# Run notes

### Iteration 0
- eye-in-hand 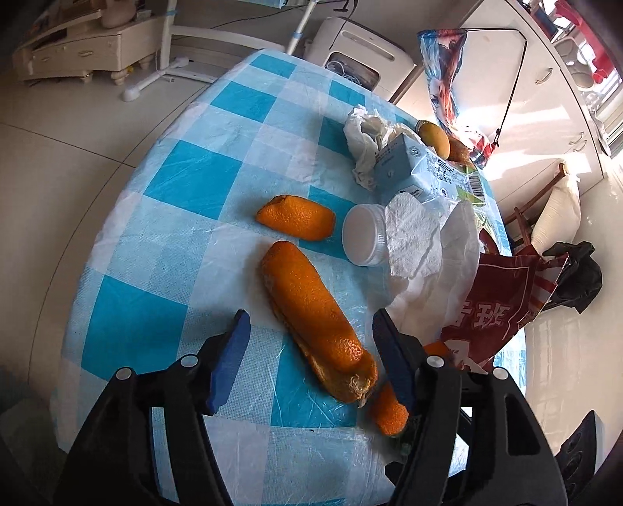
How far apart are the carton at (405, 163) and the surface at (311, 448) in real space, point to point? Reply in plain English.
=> It's about 0.20 m.
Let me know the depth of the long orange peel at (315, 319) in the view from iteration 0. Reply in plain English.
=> 0.12 m.

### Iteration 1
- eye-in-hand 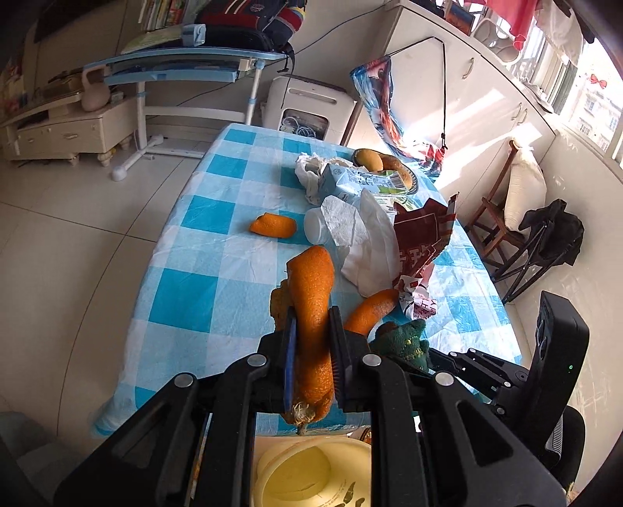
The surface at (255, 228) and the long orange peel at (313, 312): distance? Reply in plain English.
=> It's about 0.16 m.
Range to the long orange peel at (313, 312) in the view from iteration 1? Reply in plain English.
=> 0.11 m from the camera.
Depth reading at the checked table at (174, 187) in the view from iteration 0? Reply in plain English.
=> That's 0.14 m.

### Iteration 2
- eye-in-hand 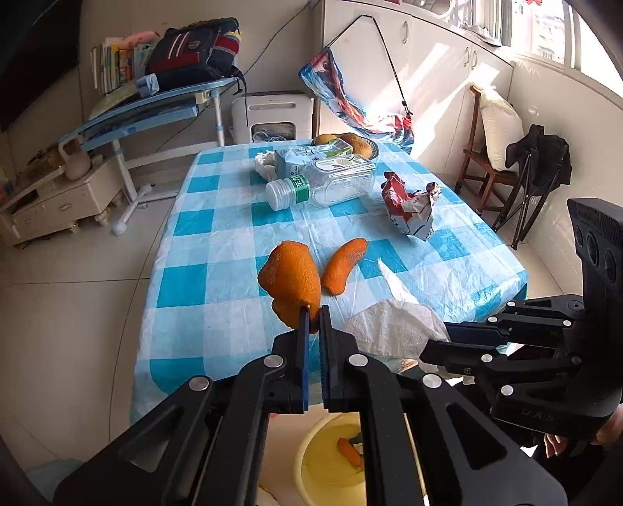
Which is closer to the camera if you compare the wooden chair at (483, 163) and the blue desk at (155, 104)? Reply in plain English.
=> The blue desk, I think.

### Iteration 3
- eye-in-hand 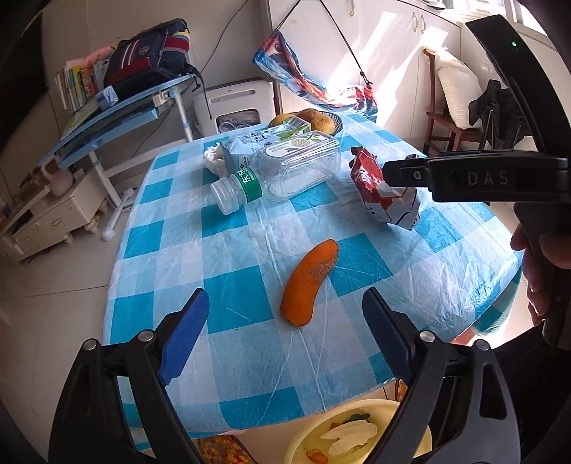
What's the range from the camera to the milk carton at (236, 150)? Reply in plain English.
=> 0.25 m from the camera.
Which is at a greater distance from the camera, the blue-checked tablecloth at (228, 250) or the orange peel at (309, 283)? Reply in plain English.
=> The blue-checked tablecloth.
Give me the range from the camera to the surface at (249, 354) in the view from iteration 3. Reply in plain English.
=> 0.14 m from the camera.

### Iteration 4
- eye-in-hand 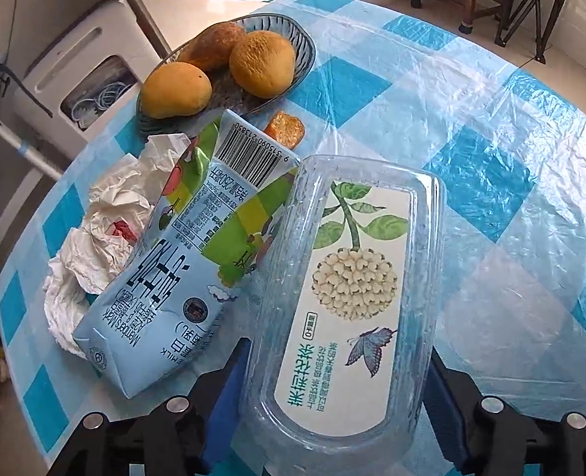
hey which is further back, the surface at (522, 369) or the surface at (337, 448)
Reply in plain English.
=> The surface at (522, 369) is farther.
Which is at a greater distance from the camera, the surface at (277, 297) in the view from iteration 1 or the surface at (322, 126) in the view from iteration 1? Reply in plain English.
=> The surface at (322, 126) in the view from iteration 1 is more distant.
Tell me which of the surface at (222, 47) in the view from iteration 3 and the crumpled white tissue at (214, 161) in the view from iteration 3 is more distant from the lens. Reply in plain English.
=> The surface at (222, 47) in the view from iteration 3 is more distant.

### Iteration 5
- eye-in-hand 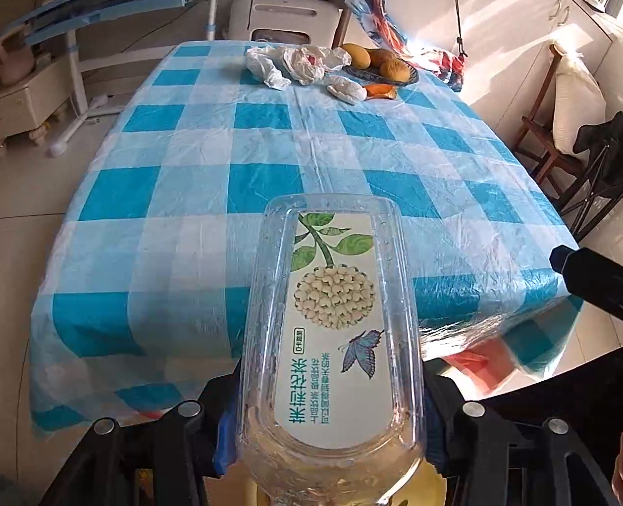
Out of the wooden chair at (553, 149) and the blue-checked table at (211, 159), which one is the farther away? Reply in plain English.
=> It would be the wooden chair.
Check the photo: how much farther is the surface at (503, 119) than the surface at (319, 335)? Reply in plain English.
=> It's 1.03 m deeper.
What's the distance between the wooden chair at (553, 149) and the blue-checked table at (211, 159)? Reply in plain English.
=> About 1.29 m apart.
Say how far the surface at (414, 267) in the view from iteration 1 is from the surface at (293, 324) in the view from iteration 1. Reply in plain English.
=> About 0.17 m, straight-line.
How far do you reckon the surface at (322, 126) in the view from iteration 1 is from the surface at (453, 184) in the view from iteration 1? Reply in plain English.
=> Just about 0.77 m.
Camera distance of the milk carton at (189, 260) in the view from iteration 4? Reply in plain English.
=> 0.12 m.
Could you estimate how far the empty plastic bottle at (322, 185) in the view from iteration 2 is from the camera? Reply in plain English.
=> 0.31 m or so.
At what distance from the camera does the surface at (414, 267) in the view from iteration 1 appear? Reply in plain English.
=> Around 0.23 m.
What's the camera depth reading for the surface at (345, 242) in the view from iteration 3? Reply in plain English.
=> That's 0.21 m.
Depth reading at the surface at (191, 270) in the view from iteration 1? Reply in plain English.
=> 0.21 m, roughly.
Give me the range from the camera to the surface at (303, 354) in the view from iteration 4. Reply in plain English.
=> 0.08 m from the camera.
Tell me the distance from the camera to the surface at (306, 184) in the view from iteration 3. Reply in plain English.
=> I'd say 0.27 m.
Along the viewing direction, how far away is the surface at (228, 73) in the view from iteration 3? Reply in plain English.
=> Somewhere near 0.91 m.
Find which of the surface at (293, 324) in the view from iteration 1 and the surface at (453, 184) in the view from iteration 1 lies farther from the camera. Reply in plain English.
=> The surface at (453, 184) in the view from iteration 1 is further.
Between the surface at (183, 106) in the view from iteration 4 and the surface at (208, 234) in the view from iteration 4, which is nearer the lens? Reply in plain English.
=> The surface at (208, 234) in the view from iteration 4 is the nearer one.
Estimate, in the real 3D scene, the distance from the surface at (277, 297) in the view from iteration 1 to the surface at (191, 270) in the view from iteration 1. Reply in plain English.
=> I get 0.12 m.
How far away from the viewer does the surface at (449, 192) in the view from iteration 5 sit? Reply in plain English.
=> Roughly 0.26 m from the viewpoint.
